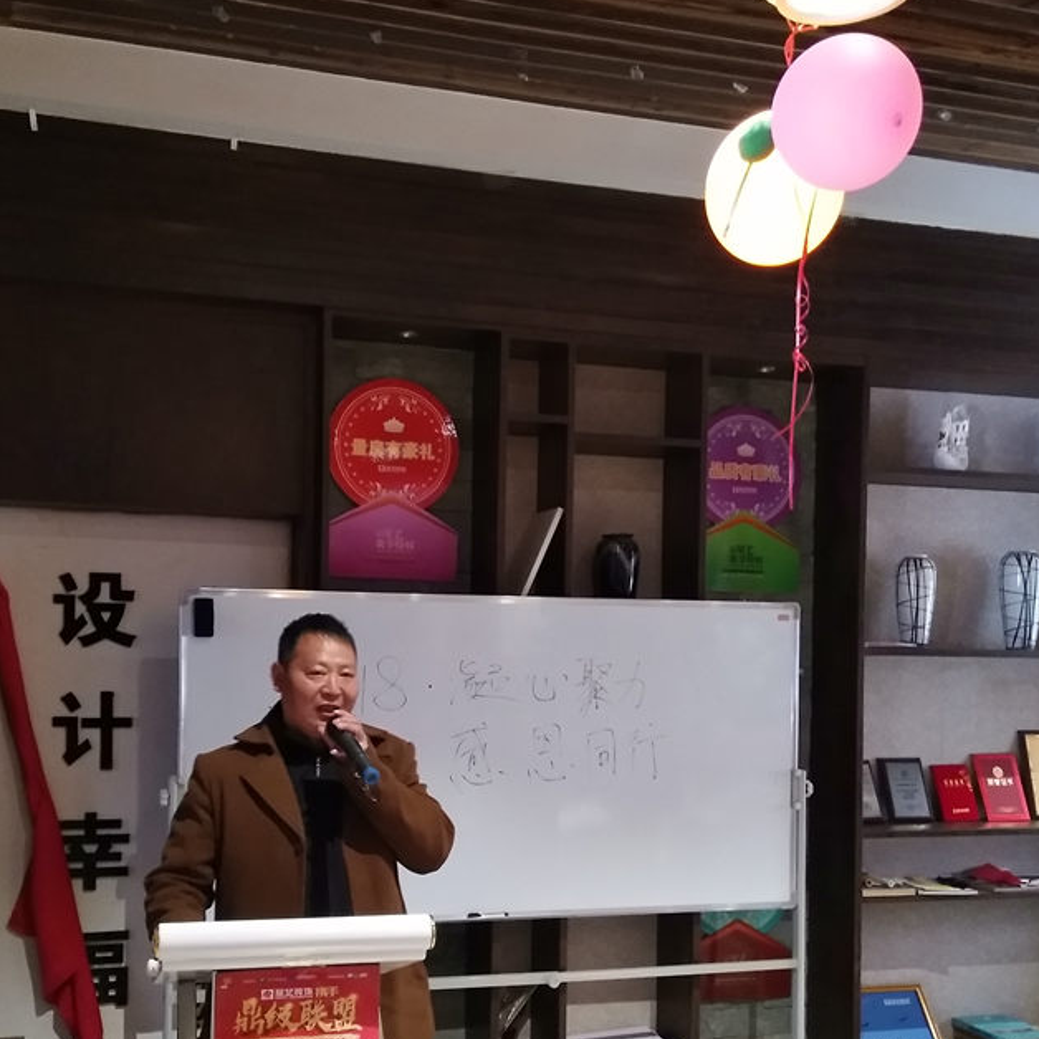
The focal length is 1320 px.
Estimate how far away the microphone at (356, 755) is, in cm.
264.5
